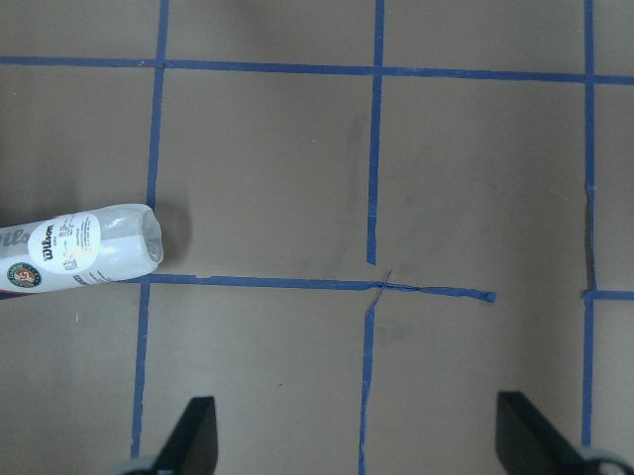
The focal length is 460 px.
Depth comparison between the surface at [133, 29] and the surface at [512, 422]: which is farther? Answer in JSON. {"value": "surface at [133, 29]"}
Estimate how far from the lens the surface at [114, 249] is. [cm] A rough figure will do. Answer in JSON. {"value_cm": 43}
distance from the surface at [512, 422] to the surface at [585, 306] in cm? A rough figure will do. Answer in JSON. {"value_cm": 43}
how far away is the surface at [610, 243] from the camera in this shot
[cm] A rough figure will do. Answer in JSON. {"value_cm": 50}
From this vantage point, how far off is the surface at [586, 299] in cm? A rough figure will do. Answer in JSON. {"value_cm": 50}
